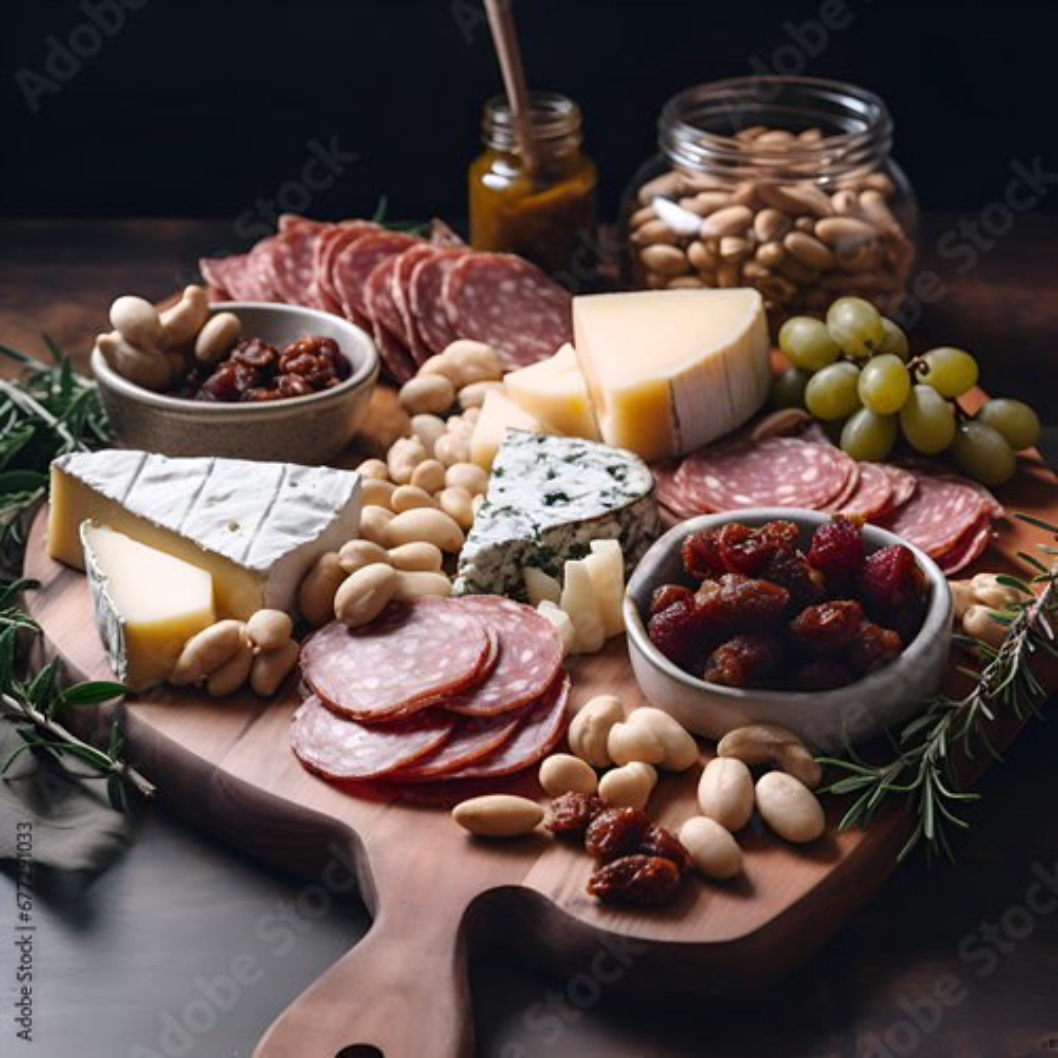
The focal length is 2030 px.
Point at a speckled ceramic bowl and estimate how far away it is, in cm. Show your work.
Position in the image: (786, 707)
Endpoints: (629, 631), (942, 673)
Size in the image = √((942 − 629)² + (673 − 631)²) = 316 px
Real size ≈ 10.1 cm
Depth = focal length × real size ÷ size in the image = 2030 × 10.1 ÷ 316 = 64.9 cm
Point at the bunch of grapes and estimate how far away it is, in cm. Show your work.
Position in the image: (896, 392)
Endpoints: (779, 341), (1029, 447)
Size in the image = √((1029 − 779)² + (447 − 341)²) = 272 px
Real size ≈ 10.6 cm
Depth = focal length × real size ÷ size in the image = 2030 × 10.6 ÷ 272 = 79.1 cm
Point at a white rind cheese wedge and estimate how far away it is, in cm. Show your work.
Position in the image: (210, 517)
Endpoints: (51, 494), (358, 534)
Size in the image = √((358 − 51)² + (534 − 494)²) = 310 px
Real size ≈ 11.0 cm
Depth = focal length × real size ÷ size in the image = 2030 × 11.0 ÷ 310 = 72.0 cm
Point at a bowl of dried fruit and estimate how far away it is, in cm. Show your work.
Position in the image: (790, 627)
Endpoints: (625, 614), (951, 635)
Size in the image = √((951 − 625)² + (635 − 614)²) = 327 px
Real size ≈ 10.5 cm
Depth = focal length × real size ÷ size in the image = 2030 × 10.5 ÷ 327 = 65.2 cm
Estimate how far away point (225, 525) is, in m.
0.713
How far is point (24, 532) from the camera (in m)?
0.779
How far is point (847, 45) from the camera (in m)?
1.016
